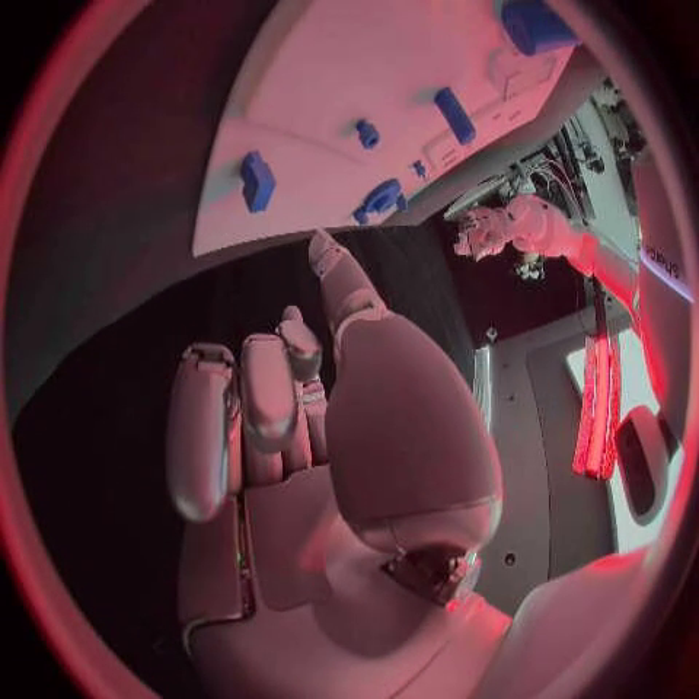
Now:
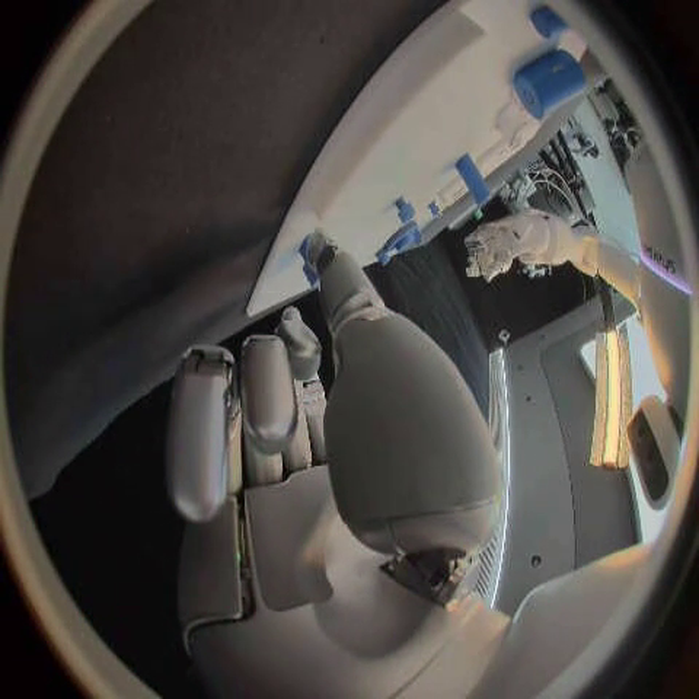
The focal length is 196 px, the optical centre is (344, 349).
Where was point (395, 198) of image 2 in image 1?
[354, 118]
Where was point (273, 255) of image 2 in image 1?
[207, 176]
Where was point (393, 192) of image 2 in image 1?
[351, 108]
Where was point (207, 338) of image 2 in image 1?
[152, 281]
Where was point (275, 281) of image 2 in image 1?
[220, 215]
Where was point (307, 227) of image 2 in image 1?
[246, 143]
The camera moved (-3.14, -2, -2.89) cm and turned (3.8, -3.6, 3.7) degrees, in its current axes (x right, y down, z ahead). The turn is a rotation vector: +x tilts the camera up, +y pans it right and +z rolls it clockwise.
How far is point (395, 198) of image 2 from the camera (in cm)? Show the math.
In image 1: (354, 118)
Lens distortion: too large to triangulate
Estimated depth ≈ 12.8 cm
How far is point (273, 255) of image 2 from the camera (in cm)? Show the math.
In image 1: (207, 176)
Lens distortion: too large to triangulate
Estimated depth ≈ 11.9 cm
